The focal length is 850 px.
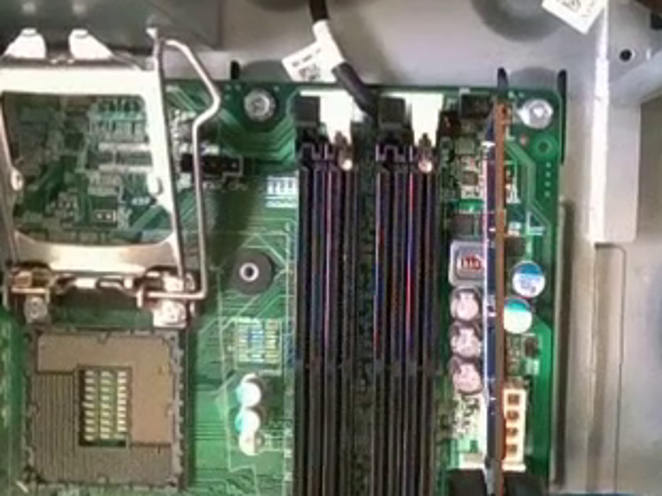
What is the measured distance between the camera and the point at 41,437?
0.768 feet

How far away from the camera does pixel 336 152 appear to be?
8.37 inches

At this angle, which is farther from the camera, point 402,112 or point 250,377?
point 250,377

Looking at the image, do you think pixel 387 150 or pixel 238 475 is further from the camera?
pixel 238 475

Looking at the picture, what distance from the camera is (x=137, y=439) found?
231mm

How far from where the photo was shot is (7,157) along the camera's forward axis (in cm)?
21.8

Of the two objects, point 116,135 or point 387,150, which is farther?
point 116,135

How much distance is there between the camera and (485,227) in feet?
0.702

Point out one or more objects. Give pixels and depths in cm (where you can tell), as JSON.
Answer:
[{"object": "ram", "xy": [494, 293]}, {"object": "motherboard", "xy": [246, 334], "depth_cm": 22.8}, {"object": "open processor socket", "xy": [99, 403], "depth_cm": 23.4}]

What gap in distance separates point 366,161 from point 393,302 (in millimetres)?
37

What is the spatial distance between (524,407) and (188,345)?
0.294 ft

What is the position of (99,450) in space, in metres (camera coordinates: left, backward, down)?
(0.061, -0.233, 0.053)

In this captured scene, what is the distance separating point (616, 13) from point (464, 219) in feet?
0.222

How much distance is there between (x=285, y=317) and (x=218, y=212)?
0.107 ft

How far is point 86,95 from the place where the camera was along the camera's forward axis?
229mm

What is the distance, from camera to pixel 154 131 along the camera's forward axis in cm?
20.5

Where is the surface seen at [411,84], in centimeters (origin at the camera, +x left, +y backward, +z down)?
(-2.2, -22.7, -4.4)

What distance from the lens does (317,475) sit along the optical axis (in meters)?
0.222
